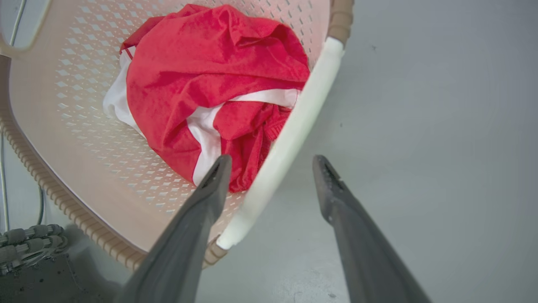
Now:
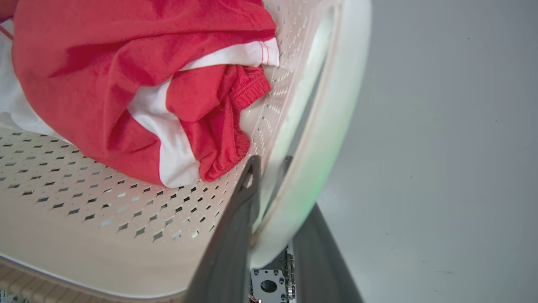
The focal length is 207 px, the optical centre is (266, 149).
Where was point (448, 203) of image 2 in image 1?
out of view
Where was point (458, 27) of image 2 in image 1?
out of view
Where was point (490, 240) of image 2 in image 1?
out of view
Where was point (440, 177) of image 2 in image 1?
out of view
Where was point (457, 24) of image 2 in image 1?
out of view
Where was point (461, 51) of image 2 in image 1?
out of view
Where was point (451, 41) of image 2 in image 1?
out of view
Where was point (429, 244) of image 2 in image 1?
out of view
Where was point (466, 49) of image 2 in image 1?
out of view
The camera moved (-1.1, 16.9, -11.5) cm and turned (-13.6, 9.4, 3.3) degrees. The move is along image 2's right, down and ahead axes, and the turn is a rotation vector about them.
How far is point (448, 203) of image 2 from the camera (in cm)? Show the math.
Match in image 1: out of view, so can't triangulate
Estimated depth ~ 34.7 cm
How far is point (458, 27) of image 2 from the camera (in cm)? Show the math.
Match in image 1: out of view, so can't triangulate
Estimated depth ~ 31.9 cm
